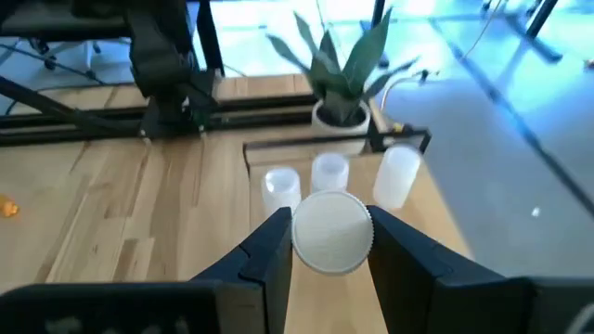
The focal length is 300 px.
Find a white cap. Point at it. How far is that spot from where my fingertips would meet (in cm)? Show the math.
Where the fingertips would meet: at (332, 219), depth ≈ 10.9 cm
White cap: at (332, 225), depth ≈ 9.3 cm
Forward = object depth − fingertip depth = 9.3 − 10.9 = -1.6 cm
Right of the fingertips ≈ -0.1 cm
Down from the fingertips ≈ -0.1 cm
Distance = √(forward² + right² + down²) = √((-1.6)² + (-0.1)² + (-0.1)²) = 1.6 cm
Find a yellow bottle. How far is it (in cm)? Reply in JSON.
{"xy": [9, 208], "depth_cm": 45.3}
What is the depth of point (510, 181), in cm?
156.6
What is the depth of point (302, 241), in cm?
9.2
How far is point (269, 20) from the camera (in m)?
2.481
